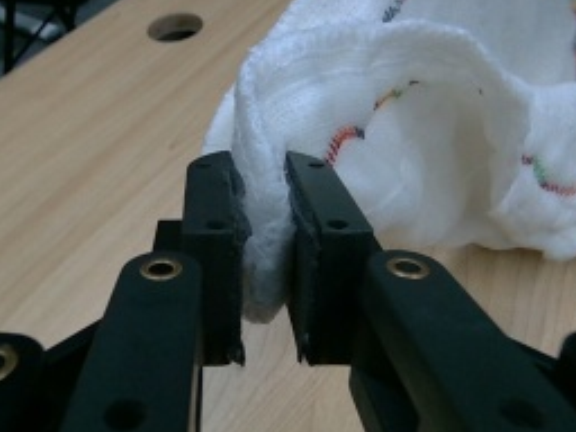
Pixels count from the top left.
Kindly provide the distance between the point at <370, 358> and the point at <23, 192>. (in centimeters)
28.3 cm
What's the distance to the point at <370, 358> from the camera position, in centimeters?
7.9 cm
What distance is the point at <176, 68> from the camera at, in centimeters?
37.6 cm
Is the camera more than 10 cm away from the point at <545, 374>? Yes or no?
No
